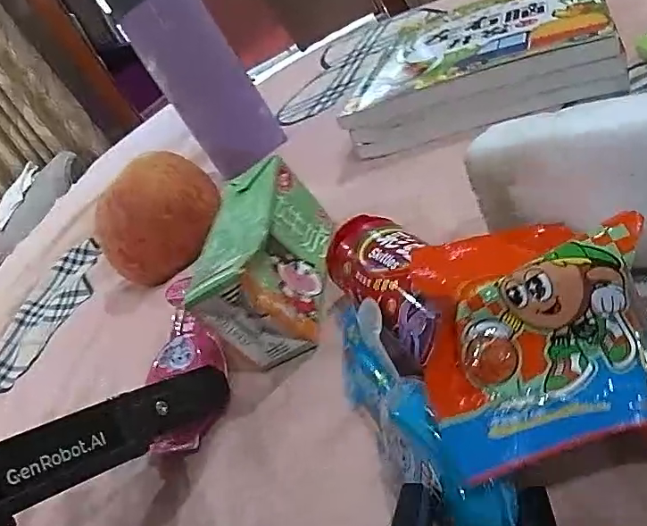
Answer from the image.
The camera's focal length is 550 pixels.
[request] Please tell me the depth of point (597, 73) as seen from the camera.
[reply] 24.1 centimeters
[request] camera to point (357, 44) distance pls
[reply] 55.2 centimeters
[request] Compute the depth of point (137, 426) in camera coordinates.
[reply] 17.2 centimeters
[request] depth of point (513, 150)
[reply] 15.5 centimeters
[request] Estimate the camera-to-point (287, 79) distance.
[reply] 61.5 centimeters
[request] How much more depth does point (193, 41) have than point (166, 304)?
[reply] 5.4 centimeters
